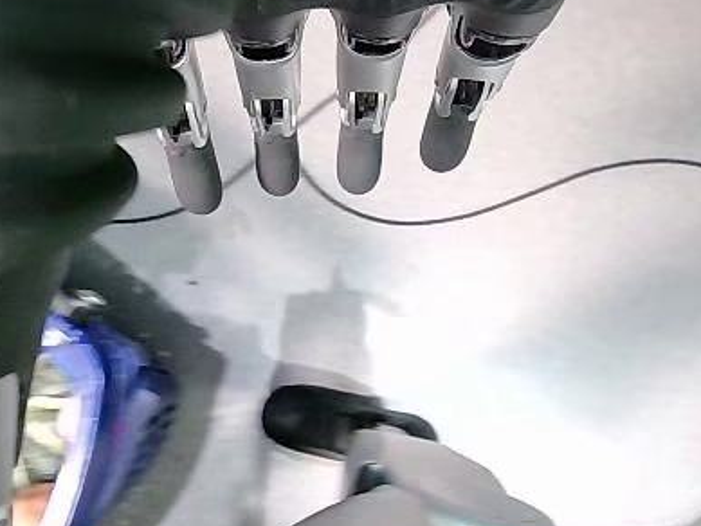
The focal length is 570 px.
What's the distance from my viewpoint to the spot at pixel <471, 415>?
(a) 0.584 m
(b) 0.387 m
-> a
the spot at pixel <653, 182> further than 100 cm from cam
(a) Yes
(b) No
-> b
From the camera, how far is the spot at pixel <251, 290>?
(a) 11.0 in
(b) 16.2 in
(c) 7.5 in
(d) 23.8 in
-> d
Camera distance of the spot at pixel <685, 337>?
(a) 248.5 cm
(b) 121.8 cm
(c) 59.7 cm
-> c
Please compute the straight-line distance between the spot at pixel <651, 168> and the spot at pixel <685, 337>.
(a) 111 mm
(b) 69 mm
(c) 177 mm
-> c
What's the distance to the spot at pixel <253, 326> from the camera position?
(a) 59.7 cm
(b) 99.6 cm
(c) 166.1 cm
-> a
